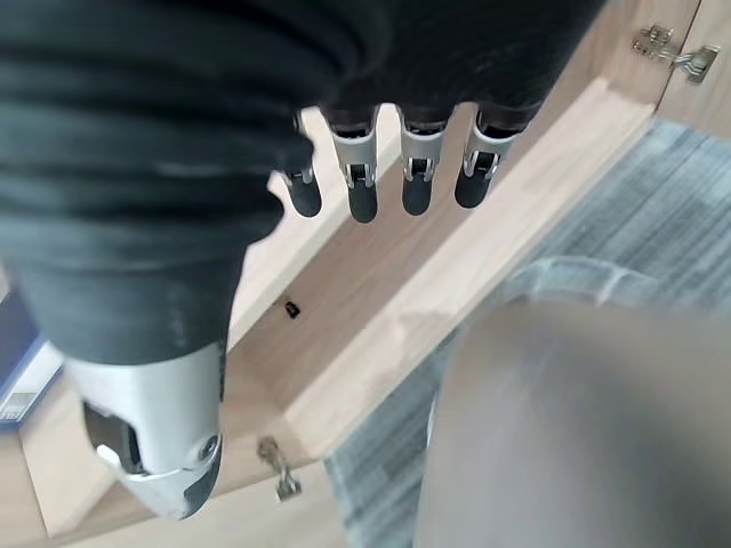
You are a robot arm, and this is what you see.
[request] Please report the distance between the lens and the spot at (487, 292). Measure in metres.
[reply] Looks like 0.601 metres.
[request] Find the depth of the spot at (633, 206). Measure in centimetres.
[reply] I'd estimate 57.5 centimetres.
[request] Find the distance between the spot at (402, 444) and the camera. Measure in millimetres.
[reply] About 631 millimetres.
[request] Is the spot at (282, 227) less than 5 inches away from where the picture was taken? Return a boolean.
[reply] False
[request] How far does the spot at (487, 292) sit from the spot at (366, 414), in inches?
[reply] approx 11.7 inches
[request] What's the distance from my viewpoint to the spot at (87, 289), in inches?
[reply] Looks like 2.0 inches.
